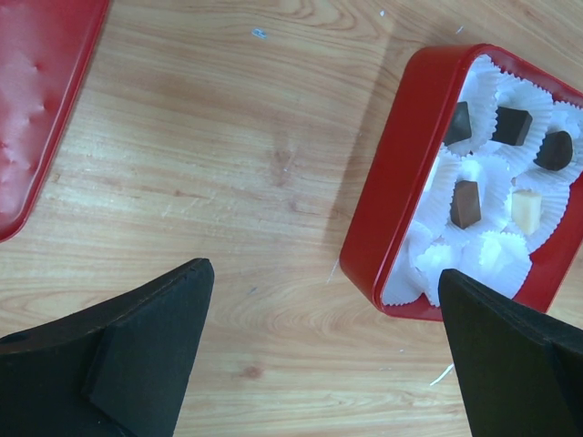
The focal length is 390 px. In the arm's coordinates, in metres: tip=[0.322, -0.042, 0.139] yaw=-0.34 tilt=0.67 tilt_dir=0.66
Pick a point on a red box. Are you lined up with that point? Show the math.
Red box: at (438, 66)
Where the gripper would land if lowered straight down: (250, 193)
Gap right in the picture ≈ 0.111 m
Gap up in the picture ≈ 0.082 m
Picture right, in the arm's axes = (cos(yaw), sin(yaw)) = (cos(-0.34), sin(-0.34)) = (0.943, -0.333)
Picture up, in the arm's axes = (-sin(yaw), cos(yaw)) = (0.333, 0.943)
Move = gap right × picture right + gap up × picture up = 0.111 × (0.943, -0.333) + 0.082 × (0.333, 0.943) = (0.132, 0.040) m
New position = tip + move = (0.322, -0.042) + (0.132, 0.040) = (0.454, -0.002) m
Length of the move = √(0.132² + 0.040²) = 0.138 m
Lined up (within 0.02 m)? 0.138 ≥ 0.02, so no
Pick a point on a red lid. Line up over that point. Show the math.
Red lid: at (11, 45)
Where the gripper would land if lowered straight down: (250, 193)
Gap right in the picture ≈ -0.115 m
Gap up in the picture ≈ 0.085 m
Picture right, in the arm's axes = (cos(yaw), sin(yaw)) = (cos(-0.34), sin(-0.34)) = (0.943, -0.333)
Picture up, in the arm's axes = (-sin(yaw), cos(yaw)) = (0.333, 0.943)
Move = gap right × picture right + gap up × picture up = -0.115 × (0.943, -0.333) + 0.085 × (0.333, 0.943) = (-0.080, 0.118) m
New position = tip + move = (0.322, -0.042) + (-0.080, 0.118) = (0.242, 0.076) m
Length of the move = √((-0.080)² + 0.118²) = 0.143 m
Lined up to begin with (within 0.02 m)? 0.143 ≥ 0.02, so no
